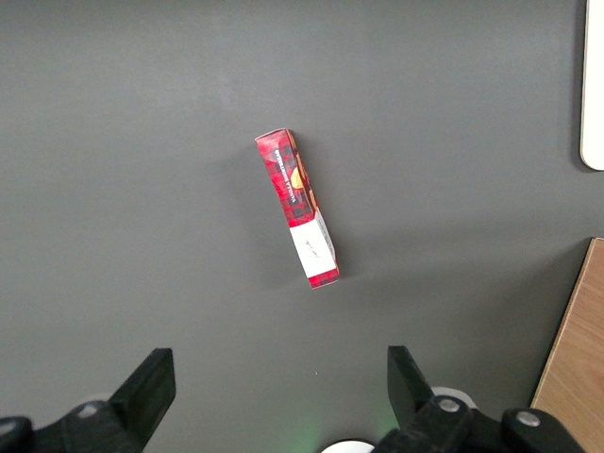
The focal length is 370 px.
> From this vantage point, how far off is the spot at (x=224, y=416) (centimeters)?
Roughly 66.8 cm.
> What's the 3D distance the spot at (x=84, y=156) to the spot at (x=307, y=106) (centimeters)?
Approximately 35.2 cm.
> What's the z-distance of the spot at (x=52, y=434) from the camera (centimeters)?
It's roughly 10.2 cm from the lens.
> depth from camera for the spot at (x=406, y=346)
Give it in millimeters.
It's roughly 629 mm from the lens.
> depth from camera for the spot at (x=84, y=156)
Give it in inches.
Approximately 22.1 in.
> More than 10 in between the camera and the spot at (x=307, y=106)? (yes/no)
Yes.
